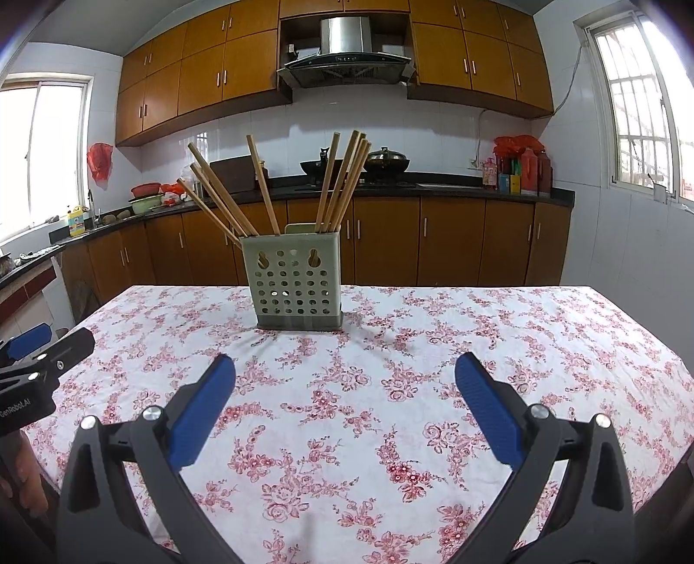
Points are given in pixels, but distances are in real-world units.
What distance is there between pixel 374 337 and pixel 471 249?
4.492ft

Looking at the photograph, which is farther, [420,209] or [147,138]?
[147,138]

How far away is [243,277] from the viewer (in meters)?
1.639

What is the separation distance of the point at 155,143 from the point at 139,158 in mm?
240

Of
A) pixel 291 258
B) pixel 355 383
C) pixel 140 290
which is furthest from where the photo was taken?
pixel 140 290

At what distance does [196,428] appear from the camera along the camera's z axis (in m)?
0.071

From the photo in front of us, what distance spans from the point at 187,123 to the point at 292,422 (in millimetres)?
2389

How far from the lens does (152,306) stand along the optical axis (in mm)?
452

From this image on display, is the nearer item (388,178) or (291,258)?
(291,258)

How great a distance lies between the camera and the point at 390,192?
1402 mm

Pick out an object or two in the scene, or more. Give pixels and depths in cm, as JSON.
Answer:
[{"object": "holder", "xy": [295, 278], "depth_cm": 35.1}, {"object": "cloth", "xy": [434, 391], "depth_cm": 26.0}, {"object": "chopsticks", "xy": [350, 181], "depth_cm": 28.0}]

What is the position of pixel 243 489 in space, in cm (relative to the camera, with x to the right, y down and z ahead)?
(-8.2, 16.5, 15.4)

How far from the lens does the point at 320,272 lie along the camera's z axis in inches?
13.70

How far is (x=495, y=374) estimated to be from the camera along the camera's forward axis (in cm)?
26.7

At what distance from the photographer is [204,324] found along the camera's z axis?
39.4cm

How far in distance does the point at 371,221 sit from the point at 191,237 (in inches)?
46.10

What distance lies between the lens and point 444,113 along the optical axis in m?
1.657

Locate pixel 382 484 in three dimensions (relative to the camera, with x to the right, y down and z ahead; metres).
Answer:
(0.029, 0.158, 0.164)
